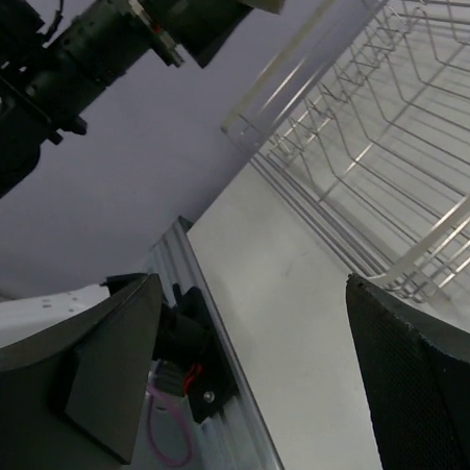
To center on the dish rack near [428, 149], the arm must translate right.
The distance between the lens and the dish rack near [428, 149] is 46 cm.
